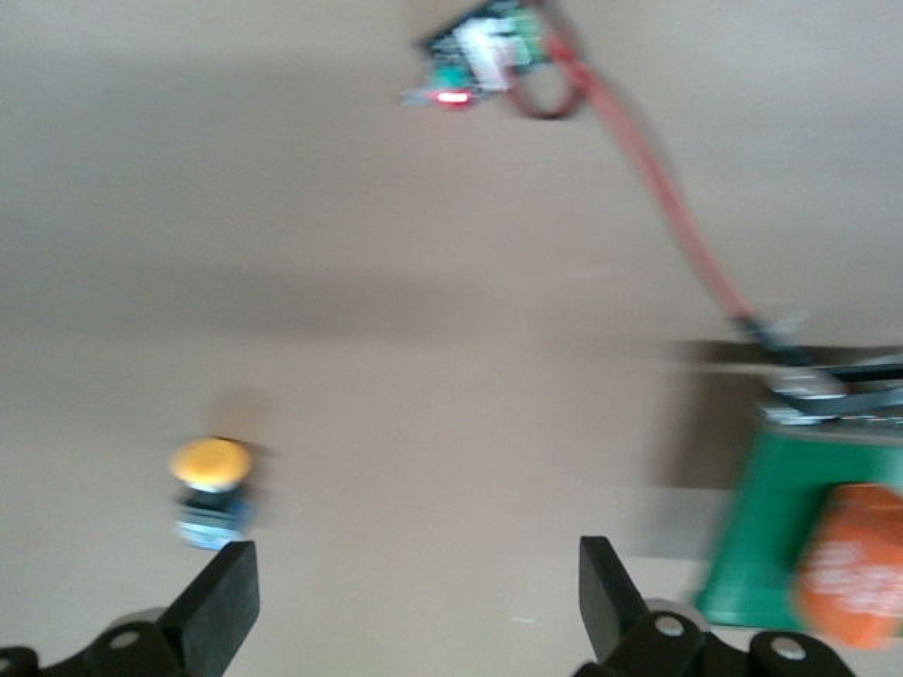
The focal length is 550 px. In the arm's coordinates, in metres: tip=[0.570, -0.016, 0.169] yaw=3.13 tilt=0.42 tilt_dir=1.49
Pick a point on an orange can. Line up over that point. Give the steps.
Orange can: at (848, 588)
Spot straight below the gripper: (446, 304)
Error right in the image ≈ 0.226 m
Error up in the image ≈ -0.136 m
Image right, in the arm's axes = (cos(yaw), sin(yaw)) = (cos(3.13), sin(3.13)) = (-1.000, 0.012)
Image up, in the arm's axes = (-sin(yaw), cos(yaw)) = (-0.012, -1.000)
Move = error right × image right + error up × image up = 0.226 × (-1.000, 0.012) + (-0.136) × (-0.012, -1.000) = (-0.224, 0.139) m
Goal = tip + move = (0.570, -0.016) + (-0.224, 0.139) = (0.346, 0.123) m
Length of the move = √((-0.224)² + 0.139²) = 0.264 m
Lined up already (within 0.02 m)? 0.264 ≥ 0.02, so no
